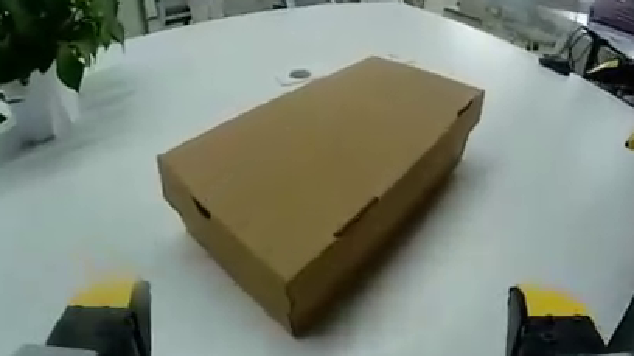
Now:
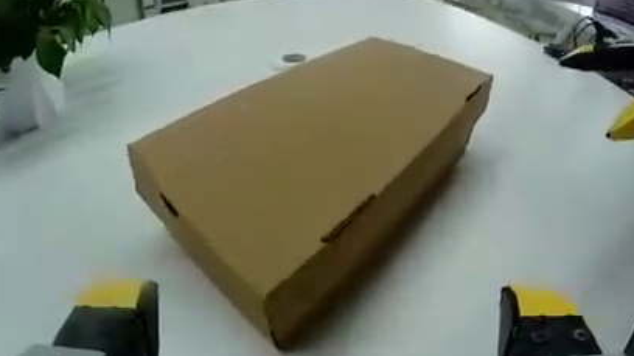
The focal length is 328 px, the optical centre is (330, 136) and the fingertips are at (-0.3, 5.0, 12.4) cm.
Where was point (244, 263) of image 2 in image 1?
[271, 254]
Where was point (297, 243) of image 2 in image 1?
[313, 237]
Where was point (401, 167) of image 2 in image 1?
[400, 174]
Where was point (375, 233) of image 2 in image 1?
[378, 232]
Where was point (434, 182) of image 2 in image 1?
[431, 187]
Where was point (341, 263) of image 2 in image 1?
[348, 257]
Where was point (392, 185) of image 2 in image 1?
[392, 190]
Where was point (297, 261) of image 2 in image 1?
[312, 254]
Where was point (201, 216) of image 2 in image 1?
[230, 217]
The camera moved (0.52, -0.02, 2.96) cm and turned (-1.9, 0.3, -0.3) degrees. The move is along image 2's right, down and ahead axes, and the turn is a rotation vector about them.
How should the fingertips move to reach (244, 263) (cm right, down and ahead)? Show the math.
Same point in image 1: (271, 254)
Lens distortion: too large to triangulate
Depth ≈ 13.8 cm
Right of the camera ≈ -3.9 cm
Down from the camera ≈ 5.7 cm
From the fingertips = (right, down, depth) − fingertips = (-3.9, 5.7, 13.8) − (-0.3, 5.0, 12.4) = (-3.6, 0.7, 1.4) cm
Is that point where the fingertips would close? maybe
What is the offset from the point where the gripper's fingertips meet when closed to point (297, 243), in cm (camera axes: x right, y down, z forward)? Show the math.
Same point in image 1: (313, 237)
Lens distortion: small
Corrected for the turn = (313, 237) rotated by (1.9, -0.3, 0.3) degrees = (311, 225)
Shift in y = 225 − 243 = -18 px
Pixels from centre = 225 − 136 = 89 px
Depth = (focal length × move down − pixels from centre × move ahead) / shift = (328 × (-0.02) − 89 × 2.96) / (-18) = (-6.56 − 263.44) / (-18) = -270 / (-18) = 15.0 cm
Right of the camera ≈ -1.6 cm
Down from the camera ≈ 5.1 cm
From the fingertips = (right, down, depth) − fingertips = (-1.6, 5.1, 15.0) − (-0.3, 5.0, 12.4) = (-1.3, 0.1, 2.6) cm
Is that point where the fingertips would close? no
